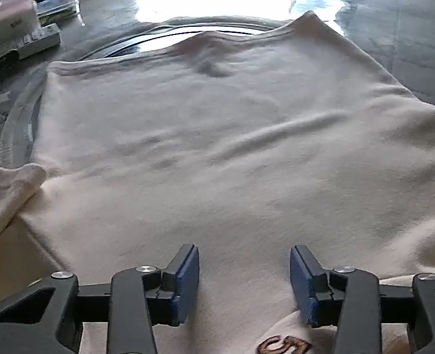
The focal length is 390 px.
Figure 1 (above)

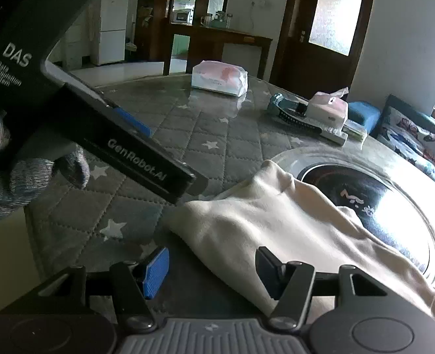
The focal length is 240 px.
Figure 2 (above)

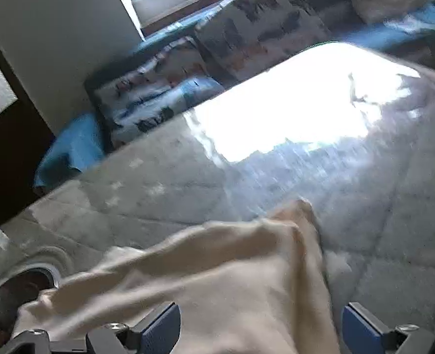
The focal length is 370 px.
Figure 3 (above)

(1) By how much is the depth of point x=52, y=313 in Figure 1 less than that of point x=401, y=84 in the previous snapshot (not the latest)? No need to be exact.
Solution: 143 cm
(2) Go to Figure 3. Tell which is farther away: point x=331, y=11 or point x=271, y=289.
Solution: Point x=331, y=11
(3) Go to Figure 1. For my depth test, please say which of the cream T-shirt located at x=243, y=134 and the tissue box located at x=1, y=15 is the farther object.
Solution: The tissue box
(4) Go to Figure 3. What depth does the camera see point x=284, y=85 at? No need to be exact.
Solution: 51 cm
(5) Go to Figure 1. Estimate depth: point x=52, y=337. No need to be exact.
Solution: 7 cm
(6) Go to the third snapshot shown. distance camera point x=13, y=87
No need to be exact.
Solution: 211 cm
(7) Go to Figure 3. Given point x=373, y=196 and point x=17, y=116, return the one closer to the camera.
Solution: Point x=373, y=196
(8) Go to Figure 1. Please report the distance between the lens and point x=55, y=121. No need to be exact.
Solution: 27 cm
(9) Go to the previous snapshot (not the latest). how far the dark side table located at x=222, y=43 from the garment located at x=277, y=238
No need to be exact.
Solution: 248 cm
